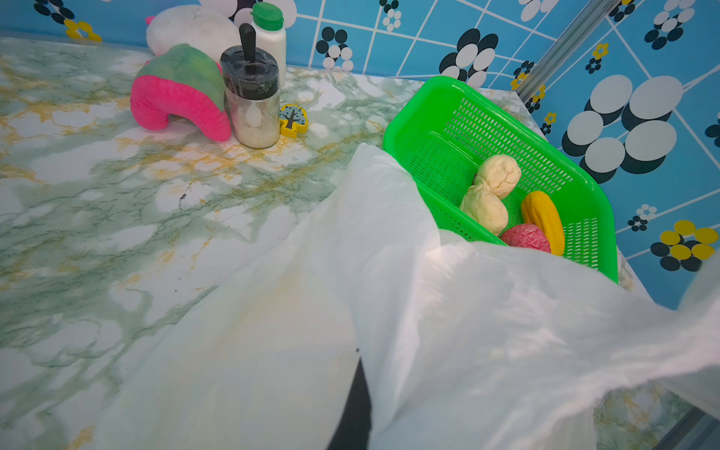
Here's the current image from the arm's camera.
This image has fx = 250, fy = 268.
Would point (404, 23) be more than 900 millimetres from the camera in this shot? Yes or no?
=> no
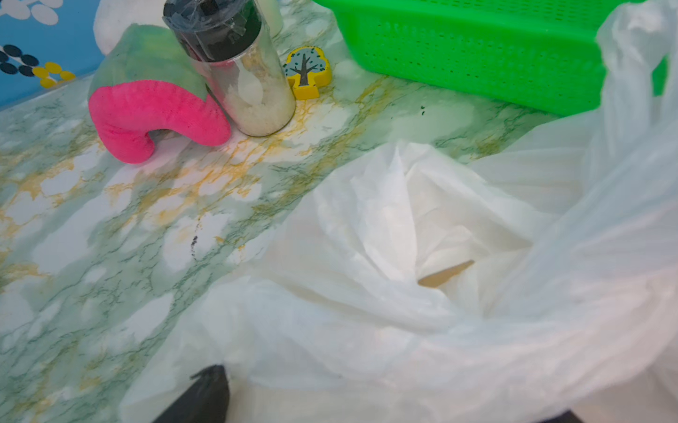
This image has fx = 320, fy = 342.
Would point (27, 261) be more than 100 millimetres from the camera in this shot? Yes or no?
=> yes
